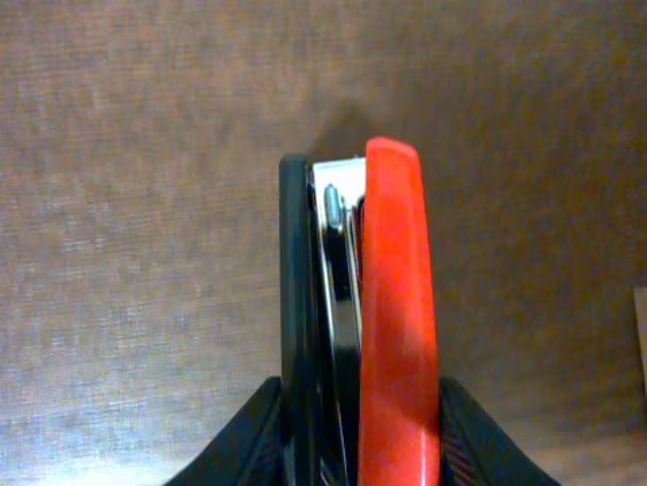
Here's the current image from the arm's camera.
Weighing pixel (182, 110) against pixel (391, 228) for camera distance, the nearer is pixel (391, 228).
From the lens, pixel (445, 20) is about 10.2 cm away.
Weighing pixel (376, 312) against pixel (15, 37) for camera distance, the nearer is pixel (376, 312).
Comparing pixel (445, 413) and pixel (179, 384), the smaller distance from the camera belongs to pixel (445, 413).
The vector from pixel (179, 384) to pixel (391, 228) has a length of 6.3 cm.
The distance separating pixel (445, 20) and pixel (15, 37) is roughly 9.9 cm.
